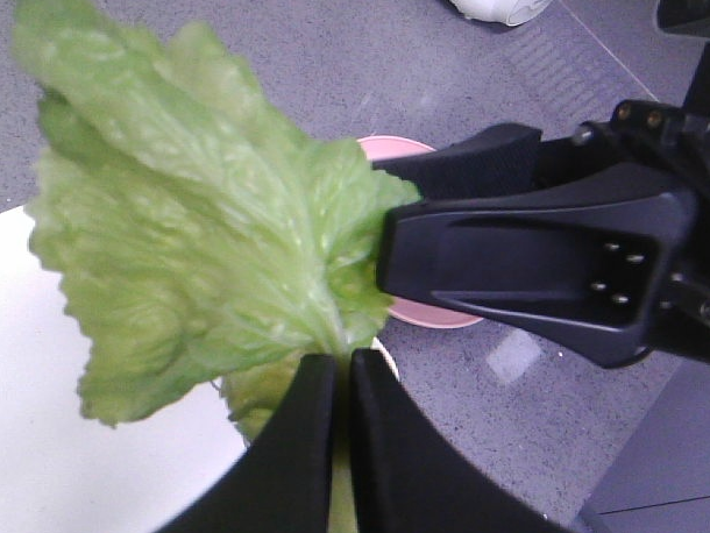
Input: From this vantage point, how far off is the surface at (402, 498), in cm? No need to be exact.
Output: ~7 cm
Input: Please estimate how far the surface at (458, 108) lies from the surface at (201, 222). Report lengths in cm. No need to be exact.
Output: ~58 cm
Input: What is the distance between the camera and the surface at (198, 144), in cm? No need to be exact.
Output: ~11 cm
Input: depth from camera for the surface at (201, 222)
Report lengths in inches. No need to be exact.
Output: ~5 in
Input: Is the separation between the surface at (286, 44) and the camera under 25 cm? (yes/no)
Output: no
